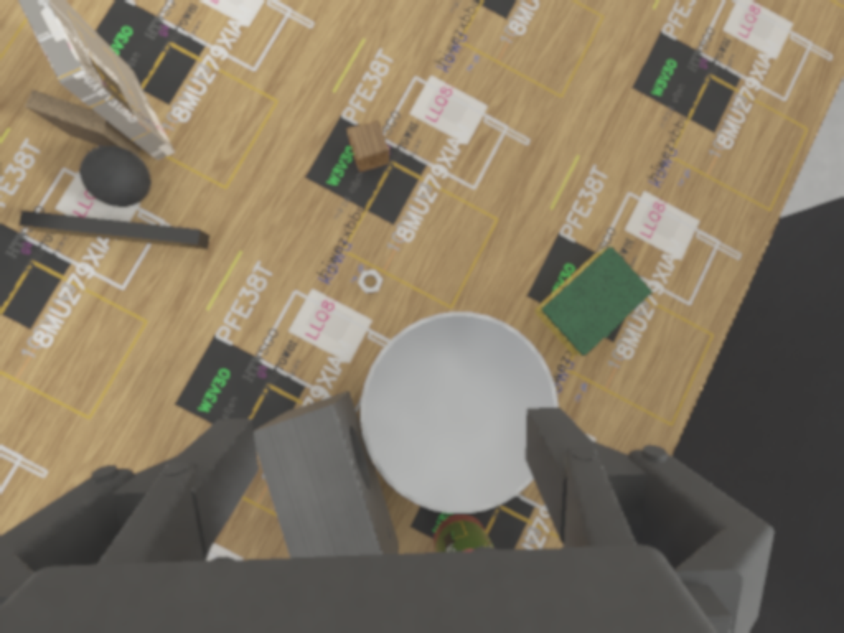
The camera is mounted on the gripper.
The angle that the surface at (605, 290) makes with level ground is 0 degrees.
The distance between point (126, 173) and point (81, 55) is 0.087m.
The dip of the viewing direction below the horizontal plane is 85 degrees.
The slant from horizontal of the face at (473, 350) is 37 degrees.
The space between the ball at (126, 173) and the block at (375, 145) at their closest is 0.177m.
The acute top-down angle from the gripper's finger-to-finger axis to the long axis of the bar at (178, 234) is 8 degrees.
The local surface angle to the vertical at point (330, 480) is 90 degrees.
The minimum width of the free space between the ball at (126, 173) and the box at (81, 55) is 0.008m.
